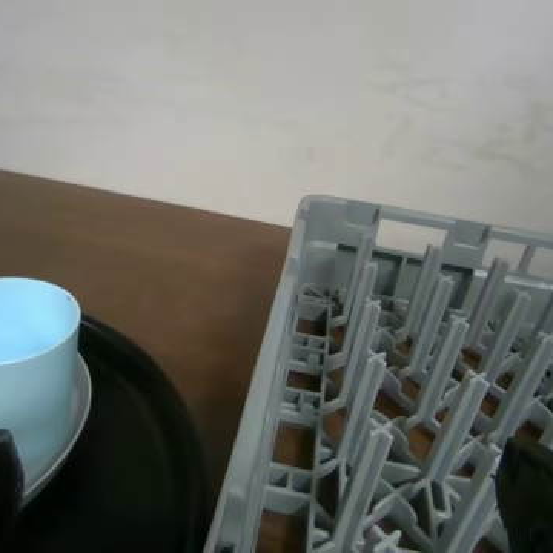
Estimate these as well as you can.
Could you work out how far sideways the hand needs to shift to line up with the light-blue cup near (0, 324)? Left by 6 in.
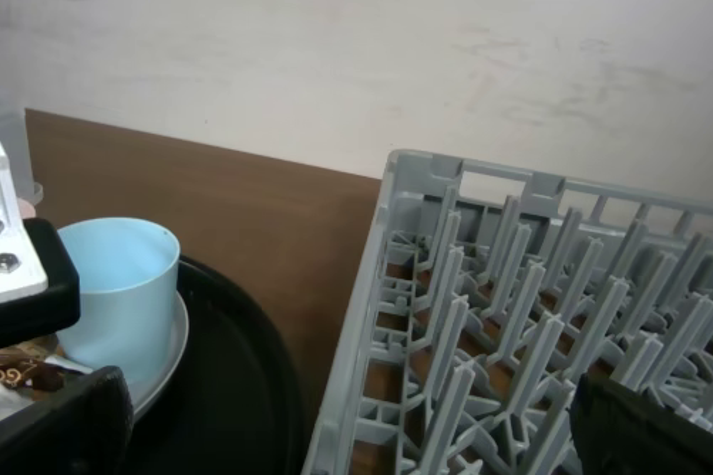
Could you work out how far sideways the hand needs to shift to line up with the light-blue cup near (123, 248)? Left by 6 in.
